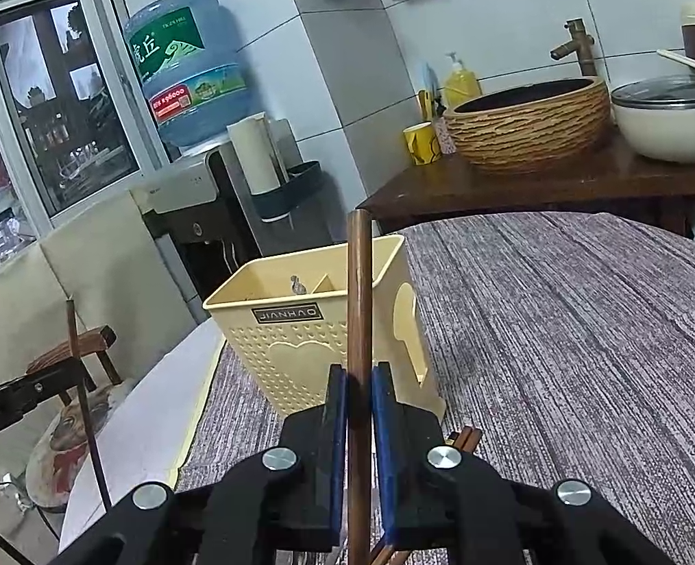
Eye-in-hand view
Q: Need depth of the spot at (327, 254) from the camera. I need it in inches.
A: 12.4
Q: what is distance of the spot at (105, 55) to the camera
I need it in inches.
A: 37.0
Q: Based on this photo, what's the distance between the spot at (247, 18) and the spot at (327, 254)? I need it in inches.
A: 35.7
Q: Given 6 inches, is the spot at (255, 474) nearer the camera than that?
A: Yes
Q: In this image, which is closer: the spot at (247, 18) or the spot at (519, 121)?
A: spot at (519, 121)
